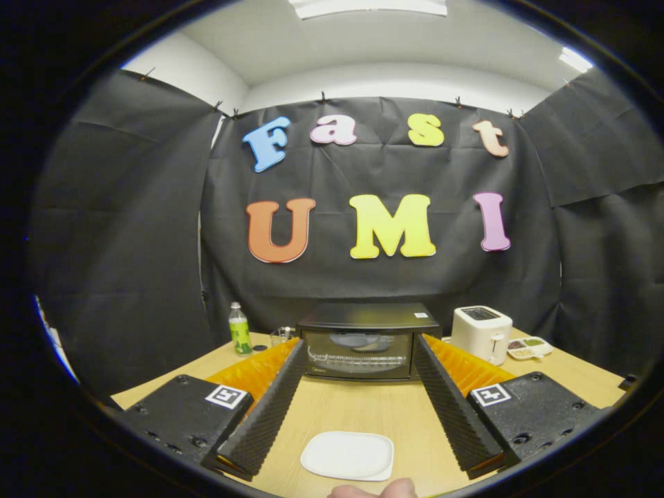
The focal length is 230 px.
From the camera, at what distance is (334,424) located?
1.004 ft

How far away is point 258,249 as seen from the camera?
3.012 ft

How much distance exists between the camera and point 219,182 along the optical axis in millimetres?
969

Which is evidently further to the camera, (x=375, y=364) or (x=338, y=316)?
(x=338, y=316)

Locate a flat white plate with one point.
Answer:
(348, 455)

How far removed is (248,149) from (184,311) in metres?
0.950

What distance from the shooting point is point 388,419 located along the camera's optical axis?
0.306 meters

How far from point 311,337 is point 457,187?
900 millimetres

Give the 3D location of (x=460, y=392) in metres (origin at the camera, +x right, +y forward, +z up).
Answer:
(0.051, 0.064, -0.069)

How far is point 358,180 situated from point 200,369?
1.006 m

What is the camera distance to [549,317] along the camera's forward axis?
26.80 inches

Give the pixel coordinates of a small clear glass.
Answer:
(281, 335)

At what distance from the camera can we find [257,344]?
28.47 inches

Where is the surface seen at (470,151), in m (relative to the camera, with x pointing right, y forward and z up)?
(0.663, 0.867, 0.574)

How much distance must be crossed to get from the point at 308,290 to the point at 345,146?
0.753 m

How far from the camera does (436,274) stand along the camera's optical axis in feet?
2.628

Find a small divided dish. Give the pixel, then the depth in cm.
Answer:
[528, 348], 41.4 cm

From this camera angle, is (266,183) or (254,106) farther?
(254,106)

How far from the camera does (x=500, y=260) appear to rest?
775mm

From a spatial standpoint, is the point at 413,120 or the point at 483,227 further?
the point at 413,120
